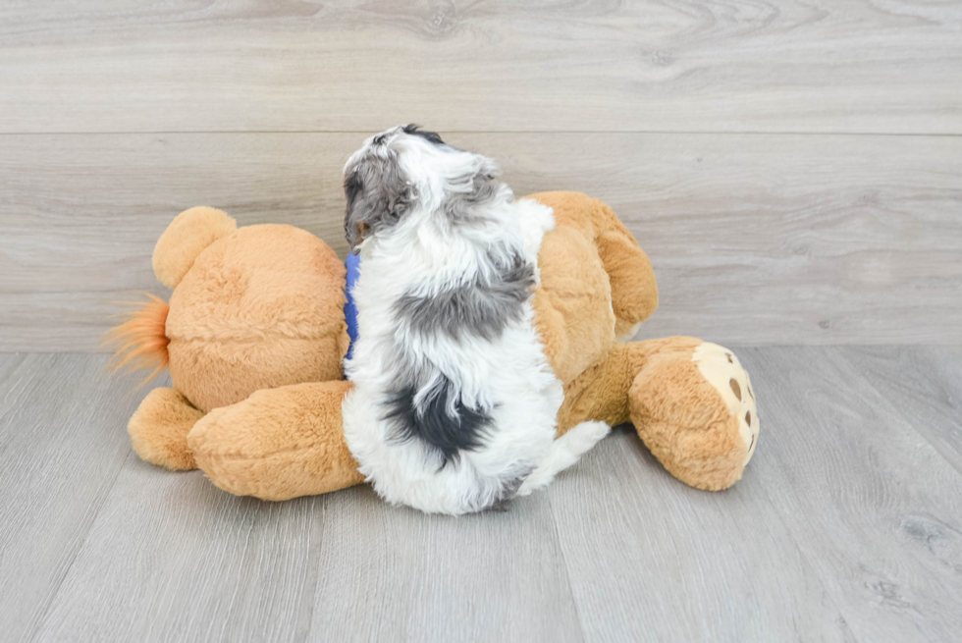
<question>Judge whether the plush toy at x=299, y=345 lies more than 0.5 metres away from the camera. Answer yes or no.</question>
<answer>Yes.</answer>
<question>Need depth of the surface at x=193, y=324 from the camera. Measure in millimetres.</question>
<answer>I'd say 679 millimetres.</answer>
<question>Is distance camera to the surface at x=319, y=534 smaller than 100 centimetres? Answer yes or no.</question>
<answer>Yes.</answer>
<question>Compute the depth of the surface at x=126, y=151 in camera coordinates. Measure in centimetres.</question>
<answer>78.6 centimetres or so.</answer>
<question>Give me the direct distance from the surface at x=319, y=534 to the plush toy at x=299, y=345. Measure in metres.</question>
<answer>Roughly 0.135 metres.</answer>
